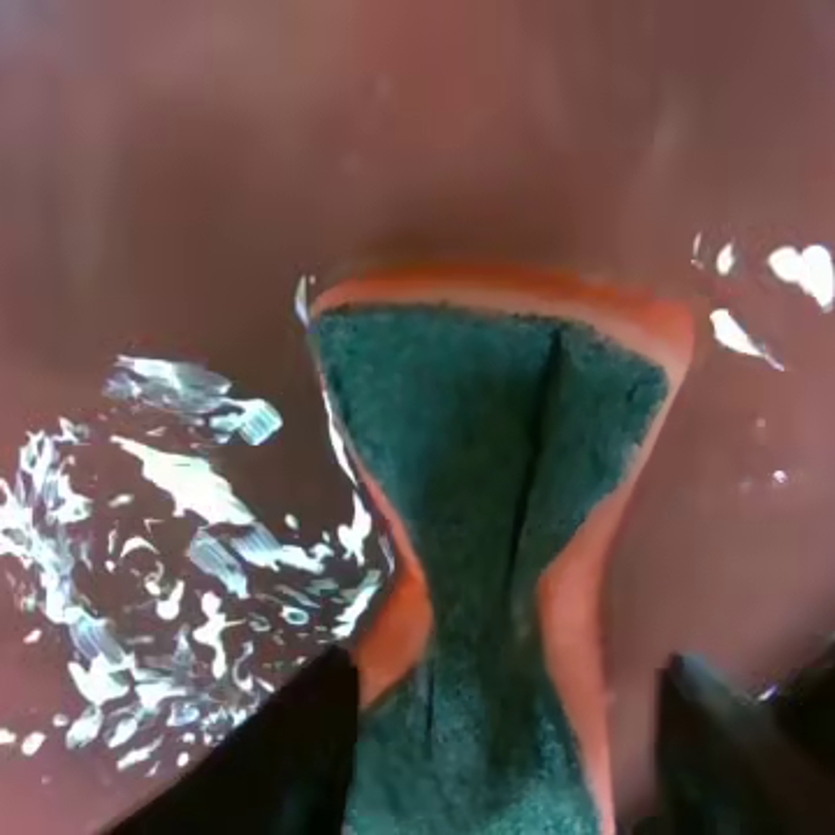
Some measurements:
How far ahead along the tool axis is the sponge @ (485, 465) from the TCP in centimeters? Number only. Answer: 1.1
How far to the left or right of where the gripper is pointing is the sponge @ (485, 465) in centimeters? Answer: left 0.2
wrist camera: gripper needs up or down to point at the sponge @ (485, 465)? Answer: up
